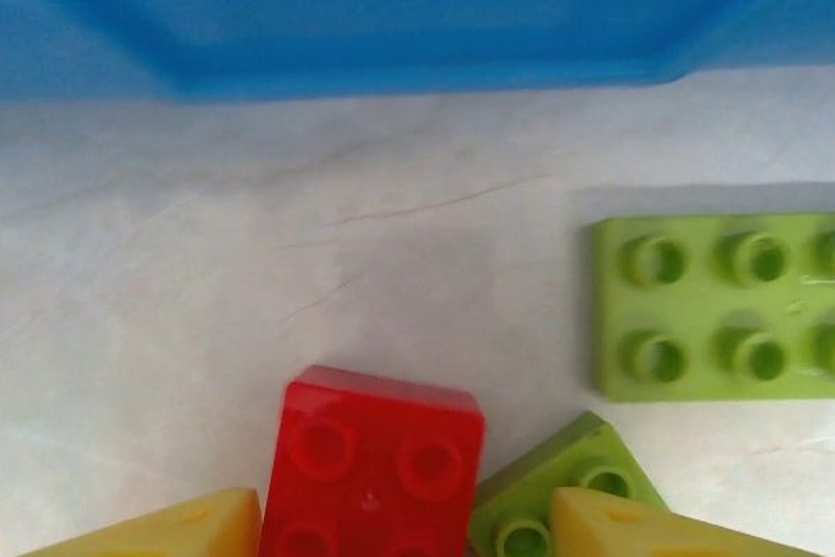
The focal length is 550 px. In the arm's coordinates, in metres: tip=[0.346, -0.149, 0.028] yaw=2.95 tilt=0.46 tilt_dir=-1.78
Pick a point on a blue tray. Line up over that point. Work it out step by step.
Blue tray: at (42, 35)
Going straight down, the gripper lands at: (404, 517)
Gap right in the image ~ -0.040 m
Gap up in the image ~ 0.067 m
Image right, in the arm's axes = (cos(yaw), sin(yaw)) = (cos(2.95), sin(2.95)) = (-0.982, 0.190)
Image up, in the arm's axes = (-sin(yaw), cos(yaw)) = (-0.190, -0.982)
Move = gap right * image right + gap up * image up = -0.040 * (-0.982, 0.190) + 0.067 * (-0.190, -0.982) = (0.027, -0.073) m
New position = tip + move = (0.346, -0.149) + (0.027, -0.073) = (0.373, -0.222) m
Distance to move = sqrt(0.027**2 + (-0.073)**2) = 0.078 m
Lined up to begin with (within 0.02 m)? 0.078 >= 0.02, so no
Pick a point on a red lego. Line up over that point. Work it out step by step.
Red lego: at (369, 504)
Going straight down, the gripper lands at: (404, 517)
Gap right in the image ~ -0.005 m
Gap up in the image ~ 0.006 m
Image right, in the arm's axes = (cos(yaw), sin(yaw)) = (cos(2.95), sin(2.95)) = (-0.982, 0.190)
Image up, in the arm's axes = (-sin(yaw), cos(yaw)) = (-0.190, -0.982)
Move = gap right * image right + gap up * image up = -0.005 * (-0.982, 0.190) + 0.006 * (-0.190, -0.982) = (0.004, -0.007) m
New position = tip + move = (0.346, -0.149) + (0.004, -0.007) = (0.350, -0.156) m
Distance to move = sqrt(0.004**2 + (-0.007)**2) = 0.008 m
Lined up to begin with (within 0.02 m)? 0.008 < 0.02, so yes
